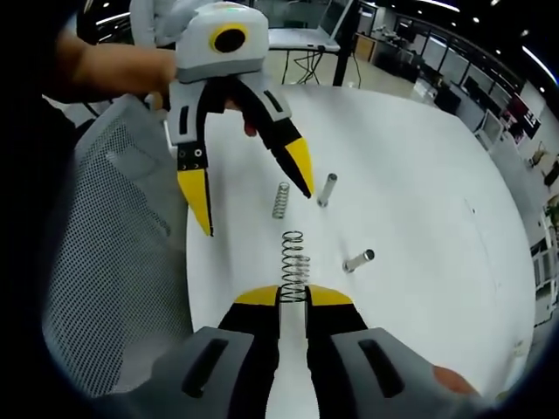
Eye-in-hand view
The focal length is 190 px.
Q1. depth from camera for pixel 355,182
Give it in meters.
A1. Around 0.28 meters.

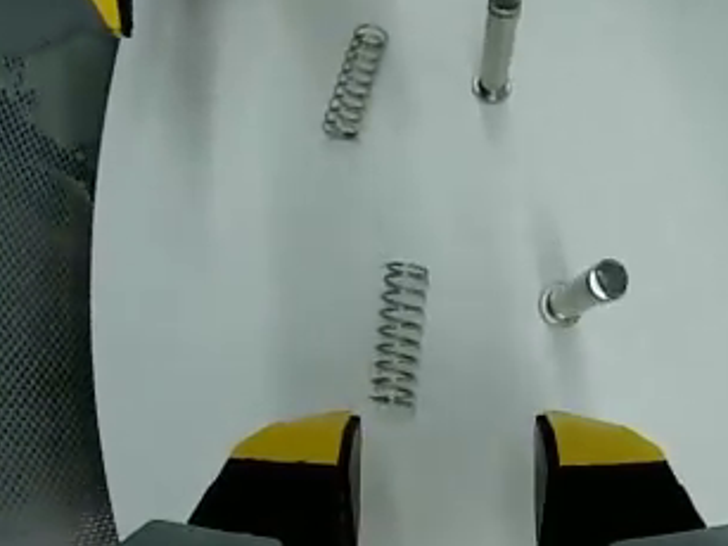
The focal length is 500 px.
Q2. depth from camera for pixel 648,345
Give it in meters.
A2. Around 0.17 meters.

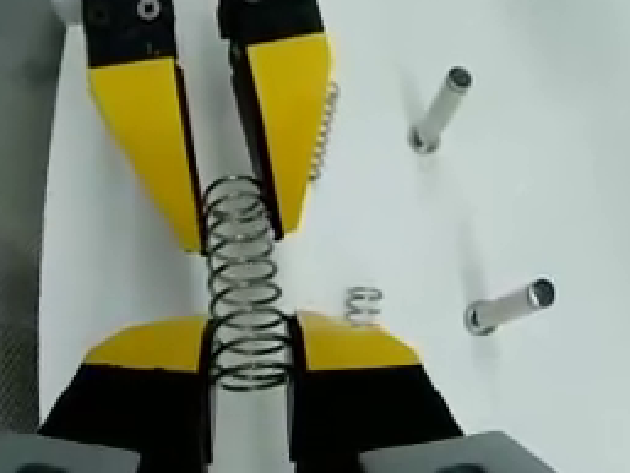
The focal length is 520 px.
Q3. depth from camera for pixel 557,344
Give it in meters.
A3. Around 0.24 meters.

